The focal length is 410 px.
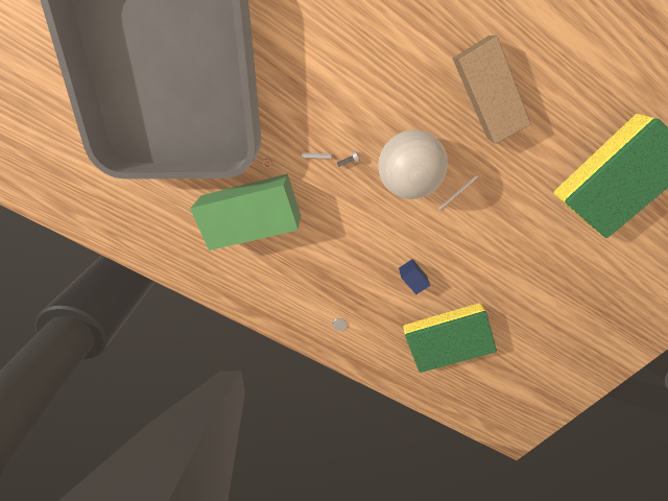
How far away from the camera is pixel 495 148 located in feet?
1.42

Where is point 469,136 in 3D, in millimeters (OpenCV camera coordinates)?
(141, -119, 426)

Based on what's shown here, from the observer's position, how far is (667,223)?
47.0 cm

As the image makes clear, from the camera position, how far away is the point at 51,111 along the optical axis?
1.375 feet

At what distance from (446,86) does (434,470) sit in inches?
86.15

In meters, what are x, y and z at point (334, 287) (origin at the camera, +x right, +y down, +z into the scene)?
(0.001, 0.047, 0.515)

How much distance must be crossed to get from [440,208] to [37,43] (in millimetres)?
436

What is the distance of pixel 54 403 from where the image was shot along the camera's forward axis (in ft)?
6.29

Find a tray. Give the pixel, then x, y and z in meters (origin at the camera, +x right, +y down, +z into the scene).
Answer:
(160, 85), at (-0.171, -0.163, 0.403)

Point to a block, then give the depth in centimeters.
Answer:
(246, 212), 42.7 centimeters

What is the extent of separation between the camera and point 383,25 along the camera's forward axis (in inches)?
14.96

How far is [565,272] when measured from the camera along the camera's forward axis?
502 millimetres

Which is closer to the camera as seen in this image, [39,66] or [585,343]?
[39,66]

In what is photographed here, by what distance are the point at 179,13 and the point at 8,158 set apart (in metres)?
0.25

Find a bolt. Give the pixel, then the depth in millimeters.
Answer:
[349,159], 431 millimeters

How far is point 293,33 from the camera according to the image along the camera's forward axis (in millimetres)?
384

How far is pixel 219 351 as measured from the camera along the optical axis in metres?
1.76

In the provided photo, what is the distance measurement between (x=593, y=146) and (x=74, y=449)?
2.54 meters

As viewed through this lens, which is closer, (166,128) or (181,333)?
(166,128)

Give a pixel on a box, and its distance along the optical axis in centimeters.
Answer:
[492, 89], 38.0 centimeters

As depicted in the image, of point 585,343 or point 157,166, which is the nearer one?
point 157,166

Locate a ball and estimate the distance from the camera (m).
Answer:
[412,164], 0.374 m
